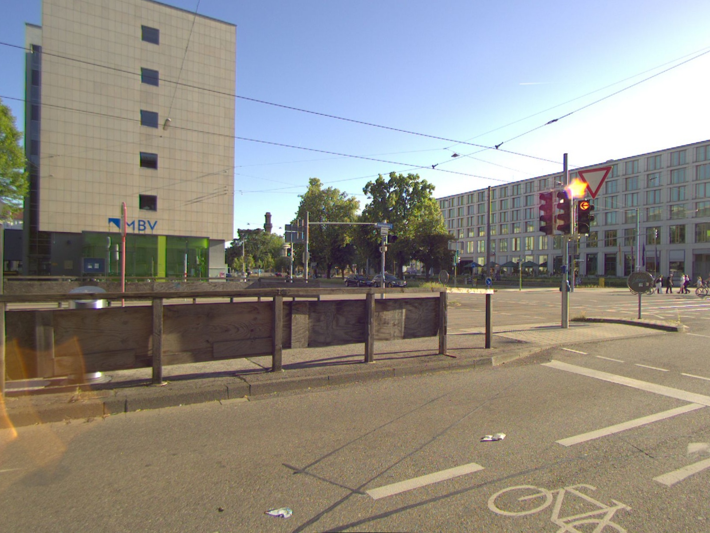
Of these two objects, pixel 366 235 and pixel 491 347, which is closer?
pixel 491 347

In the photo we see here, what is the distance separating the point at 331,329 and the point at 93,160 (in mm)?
35629

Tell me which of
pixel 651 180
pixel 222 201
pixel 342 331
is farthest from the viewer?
pixel 651 180

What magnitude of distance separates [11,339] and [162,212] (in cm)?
3495

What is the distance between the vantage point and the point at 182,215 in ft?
123

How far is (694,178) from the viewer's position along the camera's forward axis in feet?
232

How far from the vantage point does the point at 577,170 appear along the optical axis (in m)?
11.0

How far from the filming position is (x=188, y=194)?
3773 cm

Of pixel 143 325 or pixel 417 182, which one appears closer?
pixel 143 325

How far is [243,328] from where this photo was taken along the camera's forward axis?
5.66 meters

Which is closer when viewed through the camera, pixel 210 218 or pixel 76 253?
pixel 76 253

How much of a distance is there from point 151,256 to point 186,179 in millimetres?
6891

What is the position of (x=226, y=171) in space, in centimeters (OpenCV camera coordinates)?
(-1144, -809, 3925)

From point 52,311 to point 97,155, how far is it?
35.4 meters

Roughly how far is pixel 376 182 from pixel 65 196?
4115 cm

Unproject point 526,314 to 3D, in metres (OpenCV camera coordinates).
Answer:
(5.79, 1.57, 14.62)

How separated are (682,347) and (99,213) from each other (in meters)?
37.5

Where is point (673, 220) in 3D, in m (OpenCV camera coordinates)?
(54.61, -7.54, 73.45)

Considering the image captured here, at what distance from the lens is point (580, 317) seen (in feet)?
43.4

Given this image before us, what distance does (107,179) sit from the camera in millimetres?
34850

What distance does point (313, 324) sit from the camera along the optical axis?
20.0 feet

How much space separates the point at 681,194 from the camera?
237 ft

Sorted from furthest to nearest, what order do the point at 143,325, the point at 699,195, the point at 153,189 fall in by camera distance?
the point at 699,195 → the point at 153,189 → the point at 143,325
